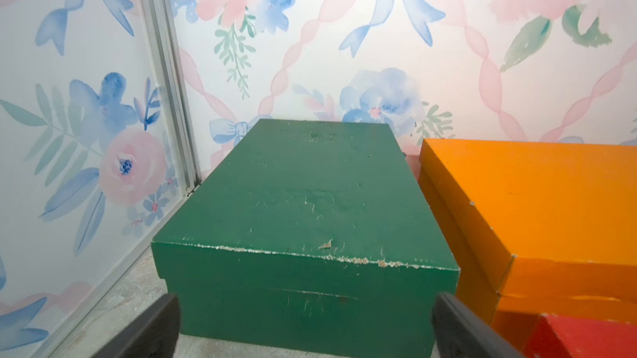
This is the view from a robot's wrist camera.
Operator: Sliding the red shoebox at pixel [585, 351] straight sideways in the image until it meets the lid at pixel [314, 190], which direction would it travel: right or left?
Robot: left
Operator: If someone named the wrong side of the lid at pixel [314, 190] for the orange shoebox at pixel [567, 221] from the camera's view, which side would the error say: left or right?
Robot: left
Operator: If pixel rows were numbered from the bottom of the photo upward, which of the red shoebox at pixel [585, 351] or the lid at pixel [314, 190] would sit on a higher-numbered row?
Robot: the lid
